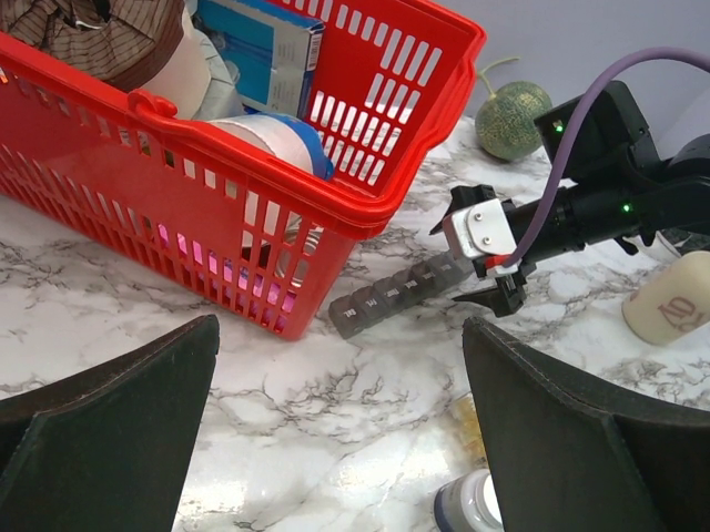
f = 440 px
The camera sees the surface at (221,293) at a depth of 0.407 metres.
The vector from the surface at (579,365) to the surface at (455,315) has a length of 0.163 metres.
From the viewpoint of this photo, the surface at (247,93) is 0.522 metres away.
Comparing the surface at (307,276) with the surface at (188,296), the nearer to the camera is the surface at (307,276).
The distance from the surface at (221,293) to the surface at (307,276) is 0.123 metres.
The surface at (455,315) sits 0.517 metres from the camera.
The camera depth at the surface at (597,31) is 0.706 metres.
The surface at (579,365) lies at roughly 0.520 metres from the camera.
